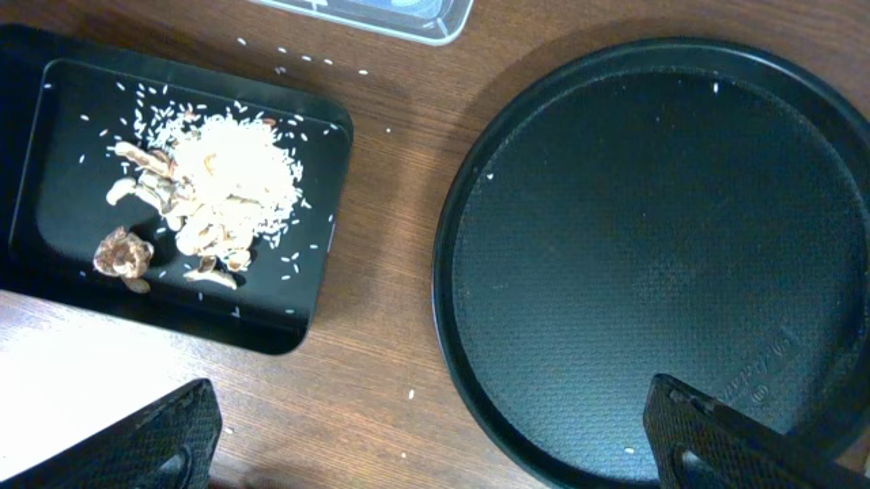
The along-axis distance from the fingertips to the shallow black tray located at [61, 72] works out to 12 inches.
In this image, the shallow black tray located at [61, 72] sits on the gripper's left.
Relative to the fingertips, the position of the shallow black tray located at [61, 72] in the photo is higher.
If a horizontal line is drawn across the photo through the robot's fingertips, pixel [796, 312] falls above it.
